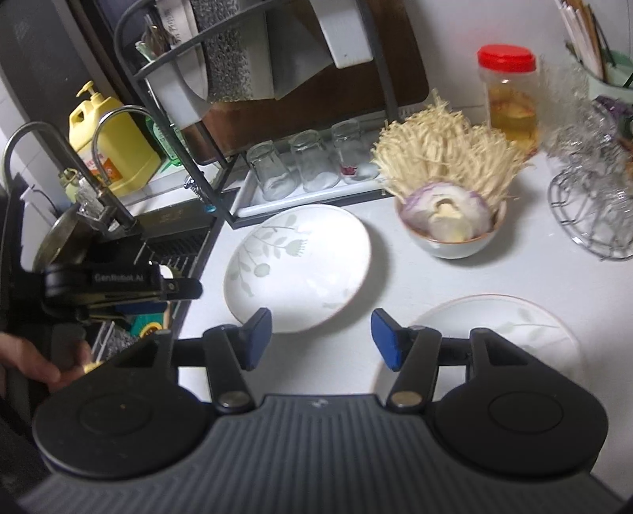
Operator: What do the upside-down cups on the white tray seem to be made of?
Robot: Clear glass
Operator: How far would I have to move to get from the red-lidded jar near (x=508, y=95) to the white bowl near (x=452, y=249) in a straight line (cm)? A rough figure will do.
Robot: 27
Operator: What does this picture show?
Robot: It shows a robot gripper over a white kitchen counter with plates, a bowl of food, glasses and a sink nearby.
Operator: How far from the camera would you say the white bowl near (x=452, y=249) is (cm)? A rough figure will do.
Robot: 26
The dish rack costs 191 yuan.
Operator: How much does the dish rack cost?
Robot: 191 yuan
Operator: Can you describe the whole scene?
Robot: A black gripper with blue-tipped fingers reaches over a white kitchen counter holding patterned plates and a bowl piled with pale, thin-stemmed food that looks like mushrooms. Behind them are a dark dish rack, upturned glasses and a jar with a red lid. On the left there is a sink with a yellow pump bottle beside it, and part of a person's hand is visible.
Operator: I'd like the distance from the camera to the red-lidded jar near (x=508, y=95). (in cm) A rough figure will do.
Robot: 32
